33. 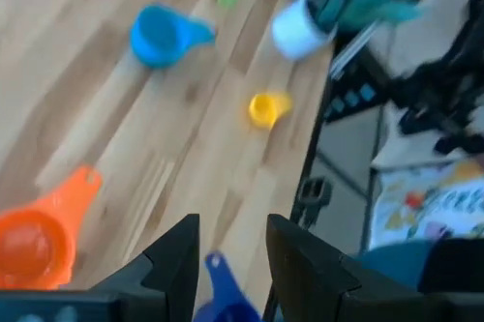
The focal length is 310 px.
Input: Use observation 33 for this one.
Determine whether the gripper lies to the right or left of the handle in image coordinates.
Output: right
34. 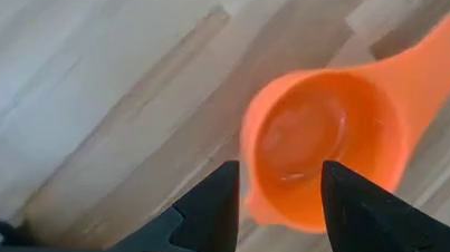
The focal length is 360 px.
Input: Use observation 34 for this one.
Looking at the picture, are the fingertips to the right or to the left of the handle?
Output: left
